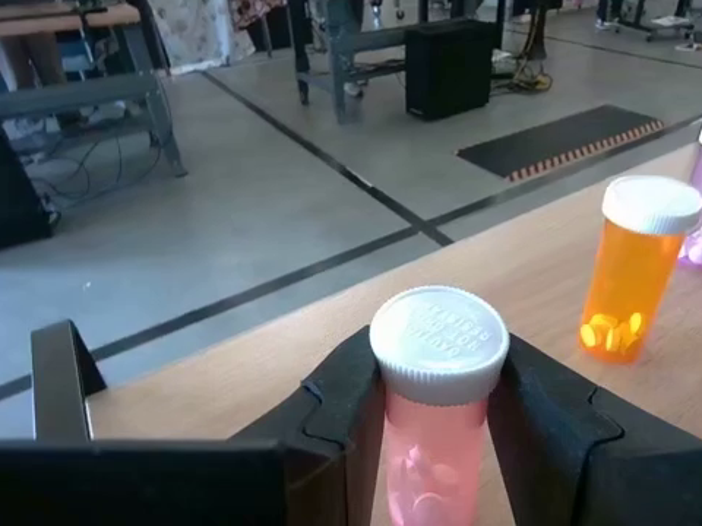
[INFO] est. length of the orange medicine bottle at 653,205: 65 mm.
[INFO] gripper opening for the orange medicine bottle at 653,205: 23 mm.
[INFO] the white cap at 439,333 distance from lens: 93 mm.
[INFO] width of the white cap at 439,333 in scene: 26 mm.
